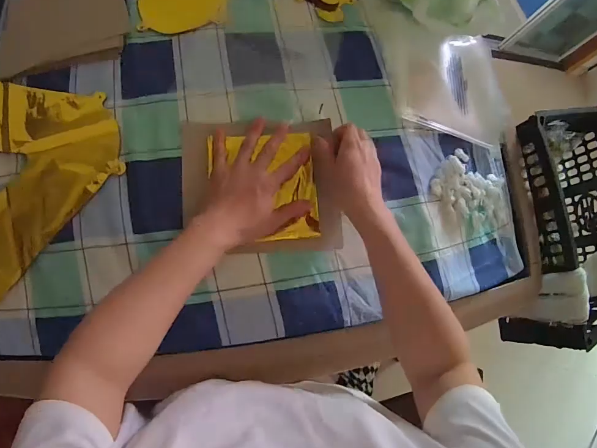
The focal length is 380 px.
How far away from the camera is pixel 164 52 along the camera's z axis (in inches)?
17.37

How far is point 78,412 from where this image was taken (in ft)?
0.717

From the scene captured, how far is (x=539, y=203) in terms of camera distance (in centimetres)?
60.1

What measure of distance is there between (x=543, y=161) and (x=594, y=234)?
35.4 cm

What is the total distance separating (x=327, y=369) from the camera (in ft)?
1.466

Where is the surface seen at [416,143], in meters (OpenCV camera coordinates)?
(0.172, -0.114, 0.517)

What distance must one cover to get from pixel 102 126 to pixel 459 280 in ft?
1.691

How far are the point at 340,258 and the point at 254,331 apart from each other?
13.7cm

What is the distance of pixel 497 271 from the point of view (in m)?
0.530

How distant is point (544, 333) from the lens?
2.115 ft

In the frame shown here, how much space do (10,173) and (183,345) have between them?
30.9 cm

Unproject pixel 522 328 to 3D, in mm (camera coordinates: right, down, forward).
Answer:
(511, 230, 715)

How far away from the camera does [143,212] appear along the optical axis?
16.07 inches

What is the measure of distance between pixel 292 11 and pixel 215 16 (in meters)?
0.118

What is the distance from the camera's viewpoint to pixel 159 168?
1.380 ft

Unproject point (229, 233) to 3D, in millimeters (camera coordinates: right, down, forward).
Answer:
(-72, 11, 391)

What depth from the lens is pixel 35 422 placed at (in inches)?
7.69

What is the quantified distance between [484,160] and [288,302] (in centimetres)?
39.3
